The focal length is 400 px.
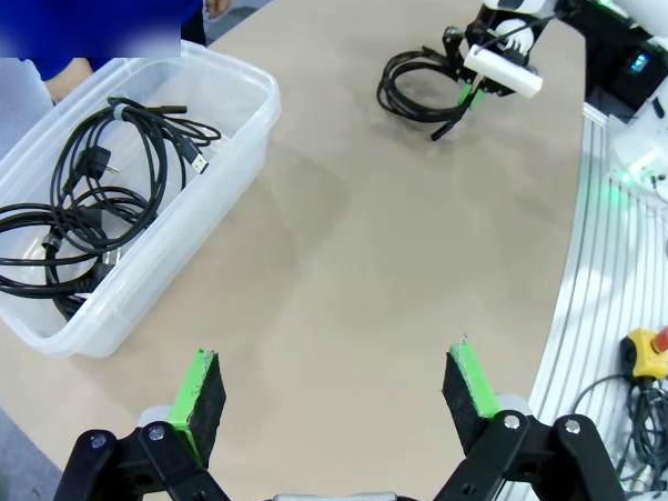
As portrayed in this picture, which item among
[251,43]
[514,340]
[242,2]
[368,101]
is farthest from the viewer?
[242,2]

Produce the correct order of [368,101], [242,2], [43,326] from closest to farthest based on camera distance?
[43,326] < [368,101] < [242,2]

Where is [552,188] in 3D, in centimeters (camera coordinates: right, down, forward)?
(30.5, -8.7, 50.3)

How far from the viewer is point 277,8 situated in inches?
24.74

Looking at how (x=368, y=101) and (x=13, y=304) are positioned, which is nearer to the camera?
(x=13, y=304)

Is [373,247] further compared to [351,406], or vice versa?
[373,247]

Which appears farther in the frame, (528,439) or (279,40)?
(279,40)

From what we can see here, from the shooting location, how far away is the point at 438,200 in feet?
1.541

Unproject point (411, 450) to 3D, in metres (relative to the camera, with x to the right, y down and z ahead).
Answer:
(0.072, 0.187, 0.341)

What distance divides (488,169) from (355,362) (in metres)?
0.311

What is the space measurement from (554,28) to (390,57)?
19.78 inches

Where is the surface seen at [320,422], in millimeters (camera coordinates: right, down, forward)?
(-13, 158, 346)

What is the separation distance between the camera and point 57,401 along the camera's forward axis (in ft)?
1.041

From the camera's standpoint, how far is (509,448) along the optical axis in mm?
82

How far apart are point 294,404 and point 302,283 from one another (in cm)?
12.1

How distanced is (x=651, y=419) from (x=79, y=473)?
785 millimetres

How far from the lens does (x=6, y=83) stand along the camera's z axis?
1.695 metres

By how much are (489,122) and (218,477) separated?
1.856 feet

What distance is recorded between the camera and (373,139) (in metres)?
0.501

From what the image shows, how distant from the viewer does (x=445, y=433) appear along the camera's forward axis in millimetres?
351

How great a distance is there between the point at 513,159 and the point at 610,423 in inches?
18.07

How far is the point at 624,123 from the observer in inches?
32.51

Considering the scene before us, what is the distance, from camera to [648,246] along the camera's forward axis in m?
0.675
